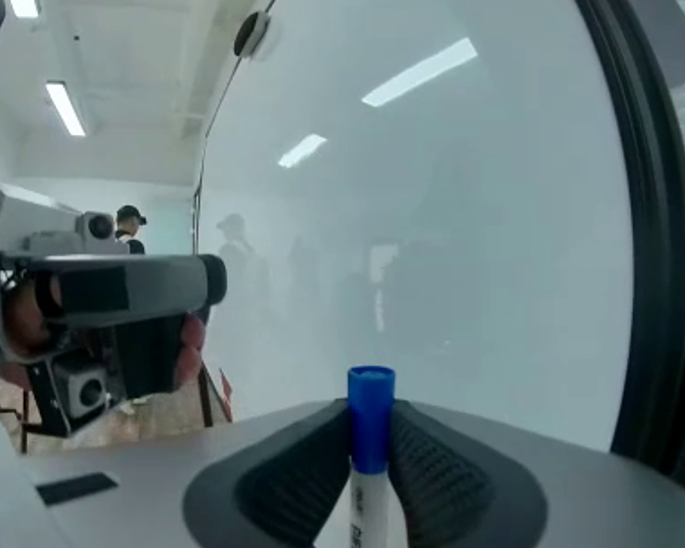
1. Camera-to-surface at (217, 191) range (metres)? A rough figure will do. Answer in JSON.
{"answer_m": 0.69}
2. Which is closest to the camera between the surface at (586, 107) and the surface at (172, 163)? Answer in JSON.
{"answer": "surface at (586, 107)"}
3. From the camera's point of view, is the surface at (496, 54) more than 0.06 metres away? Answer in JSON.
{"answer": true}
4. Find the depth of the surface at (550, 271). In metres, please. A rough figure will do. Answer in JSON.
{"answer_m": 0.09}
